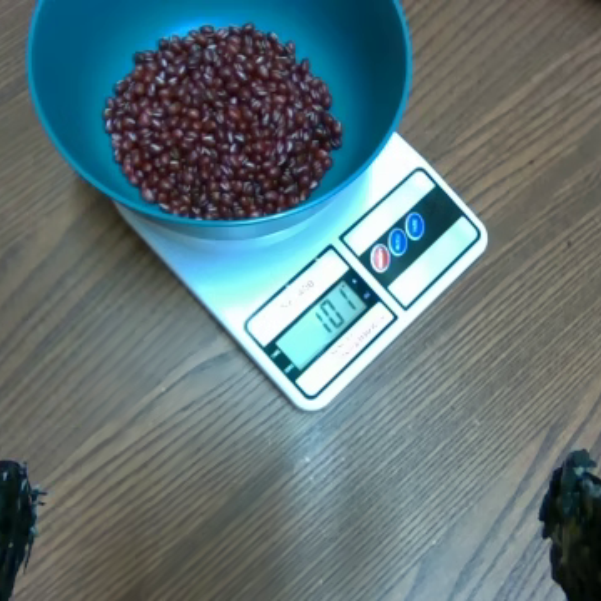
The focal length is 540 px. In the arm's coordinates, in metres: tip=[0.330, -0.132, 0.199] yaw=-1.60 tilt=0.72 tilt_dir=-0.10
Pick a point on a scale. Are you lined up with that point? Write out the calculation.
Scale: pixel (338, 318)
Spot straight below the gripper: (273, 465)
Gap right in the image ≈ 0.033 m
Gap up in the image ≈ 0.077 m
Image right, in the arm's axes = (cos(yaw), sin(yaw)) = (cos(-1.60), sin(-1.60)) = (-0.029, -1.000)
Image up, in the arm's axes = (-sin(yaw), cos(yaw)) = (1.000, -0.029)
Move = gap right × image right + gap up × image up = 0.033 × (-0.029, -1.000) + 0.077 × (1.000, -0.029) = (0.076, -0.035) m
Goal = tip + move = (0.330, -0.132) + (0.076, -0.035) = (0.406, -0.167) m
Length of the move = √(0.076² + (-0.035)²) = 0.084 m
Lined up (within 0.02 m)? 0.084 ≥ 0.02, so no
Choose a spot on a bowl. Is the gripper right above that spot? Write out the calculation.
Bowl: pixel (80, 101)
Spot straight below the gripper: (273, 465)
Gap right in the image ≈ -0.099 m
Gap up in the image ≈ 0.171 m
Image right, in the arm's axes = (cos(yaw), sin(yaw)) = (cos(-1.60), sin(-1.60)) = (-0.029, -1.000)
Image up, in the arm's axes = (-sin(yaw), cos(yaw)) = (1.000, -0.029)
Move = gap right × image right + gap up × image up = -0.099 × (-0.029, -1.000) + 0.171 × (1.000, -0.029) = (0.174, 0.094) m
Goal = tip + move = (0.330, -0.132) + (0.174, 0.094) = (0.504, -0.038) m
Length of the move = √(0.174² + 0.094²) = 0.198 m
Lined up (within 0.02 m)? 0.198 ≥ 0.02, so no
